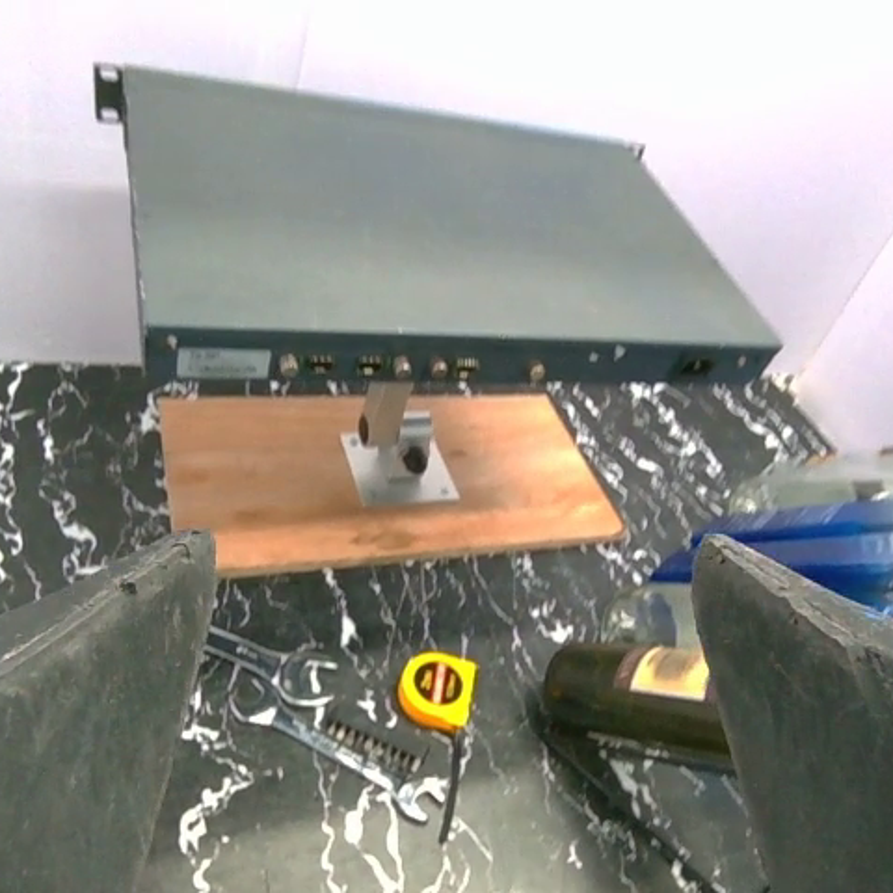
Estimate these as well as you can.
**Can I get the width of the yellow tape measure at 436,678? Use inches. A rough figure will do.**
~2 inches

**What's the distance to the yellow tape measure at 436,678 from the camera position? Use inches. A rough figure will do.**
~25 inches

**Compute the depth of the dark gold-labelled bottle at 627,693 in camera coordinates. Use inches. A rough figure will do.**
~23 inches

